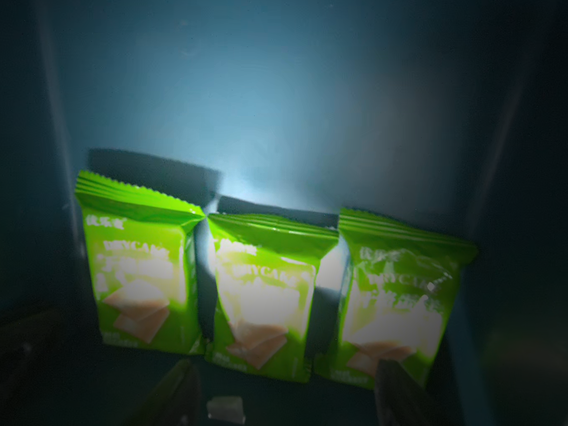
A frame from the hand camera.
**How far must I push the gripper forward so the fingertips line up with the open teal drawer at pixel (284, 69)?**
4.7 cm

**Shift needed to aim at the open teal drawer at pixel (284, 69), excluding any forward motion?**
0.7 cm left and 8.2 cm up

